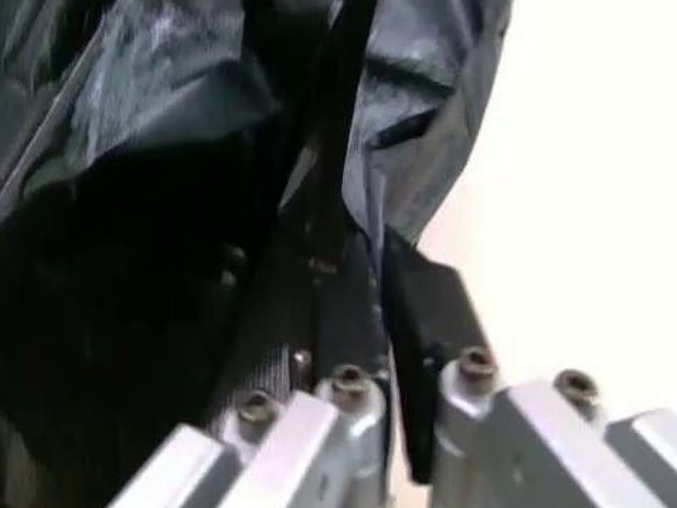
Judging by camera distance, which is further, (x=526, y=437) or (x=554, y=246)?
(x=554, y=246)

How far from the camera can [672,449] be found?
0.069m

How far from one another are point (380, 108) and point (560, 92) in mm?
236

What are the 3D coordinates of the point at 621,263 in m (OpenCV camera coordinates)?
(0.216, 0.006, 0.353)

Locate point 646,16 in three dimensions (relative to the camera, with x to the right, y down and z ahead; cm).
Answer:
(21.1, -12.2, 31.7)

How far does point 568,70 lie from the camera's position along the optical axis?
32.1 cm

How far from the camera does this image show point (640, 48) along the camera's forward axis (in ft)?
1.053

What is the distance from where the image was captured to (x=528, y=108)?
32.5cm

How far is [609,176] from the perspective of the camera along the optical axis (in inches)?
13.33

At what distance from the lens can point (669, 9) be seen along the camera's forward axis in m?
0.316

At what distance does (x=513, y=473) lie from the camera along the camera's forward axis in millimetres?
75

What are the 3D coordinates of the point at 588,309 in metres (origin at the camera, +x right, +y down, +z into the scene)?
(0.194, 0.032, 0.360)

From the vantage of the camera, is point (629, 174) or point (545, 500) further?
point (629, 174)

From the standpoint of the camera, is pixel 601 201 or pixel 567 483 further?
pixel 601 201

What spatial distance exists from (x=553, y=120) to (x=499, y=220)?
2.49 inches

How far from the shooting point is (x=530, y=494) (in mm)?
72

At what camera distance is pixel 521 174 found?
33.5cm

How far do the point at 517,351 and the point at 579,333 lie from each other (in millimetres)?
50

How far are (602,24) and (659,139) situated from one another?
0.078 meters

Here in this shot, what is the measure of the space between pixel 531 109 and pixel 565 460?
0.977 ft

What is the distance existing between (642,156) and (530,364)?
0.462 ft
